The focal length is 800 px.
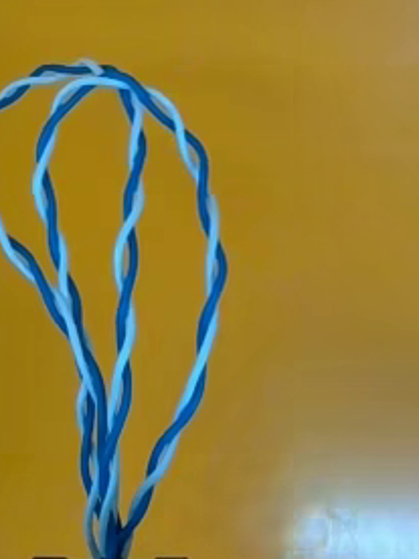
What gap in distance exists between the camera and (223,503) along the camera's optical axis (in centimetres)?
19.4

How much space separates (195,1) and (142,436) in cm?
9.6

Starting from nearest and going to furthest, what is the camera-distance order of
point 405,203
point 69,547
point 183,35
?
point 183,35 → point 405,203 → point 69,547

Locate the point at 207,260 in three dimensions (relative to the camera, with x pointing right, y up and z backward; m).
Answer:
(-0.001, 0.004, -0.167)

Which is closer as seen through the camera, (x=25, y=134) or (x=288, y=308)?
(x=25, y=134)

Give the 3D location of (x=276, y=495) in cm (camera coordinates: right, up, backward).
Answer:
(1.5, -4.9, -19.4)

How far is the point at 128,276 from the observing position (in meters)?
0.166

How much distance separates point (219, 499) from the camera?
0.633 ft

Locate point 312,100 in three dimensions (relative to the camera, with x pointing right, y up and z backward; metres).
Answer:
(0.020, 0.035, -0.155)

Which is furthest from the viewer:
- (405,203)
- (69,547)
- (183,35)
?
(69,547)

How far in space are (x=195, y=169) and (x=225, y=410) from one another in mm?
57

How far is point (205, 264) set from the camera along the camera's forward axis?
16.7cm

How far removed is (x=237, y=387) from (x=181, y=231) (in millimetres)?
39

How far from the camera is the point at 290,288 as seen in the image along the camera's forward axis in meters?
0.171

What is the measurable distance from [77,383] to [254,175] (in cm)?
6.0

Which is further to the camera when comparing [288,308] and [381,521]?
[381,521]

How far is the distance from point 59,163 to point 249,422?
73 millimetres

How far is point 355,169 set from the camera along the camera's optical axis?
0.531 ft

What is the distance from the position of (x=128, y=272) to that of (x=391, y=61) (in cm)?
6.6

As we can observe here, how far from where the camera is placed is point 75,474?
0.186 m

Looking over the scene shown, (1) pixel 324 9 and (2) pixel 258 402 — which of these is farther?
(2) pixel 258 402

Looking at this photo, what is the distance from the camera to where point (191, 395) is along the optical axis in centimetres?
18.0

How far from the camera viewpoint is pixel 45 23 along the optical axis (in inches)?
5.59
